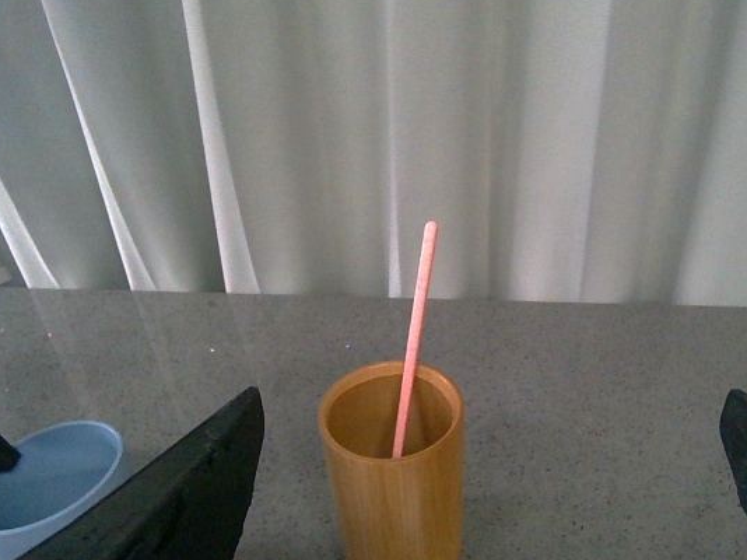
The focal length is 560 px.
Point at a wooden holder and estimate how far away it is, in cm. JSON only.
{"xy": [399, 506], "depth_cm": 29.8}
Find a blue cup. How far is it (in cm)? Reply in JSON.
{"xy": [73, 464], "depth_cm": 34.5}
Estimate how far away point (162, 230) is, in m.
0.640
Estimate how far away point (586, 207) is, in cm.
59.2
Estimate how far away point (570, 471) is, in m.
0.438
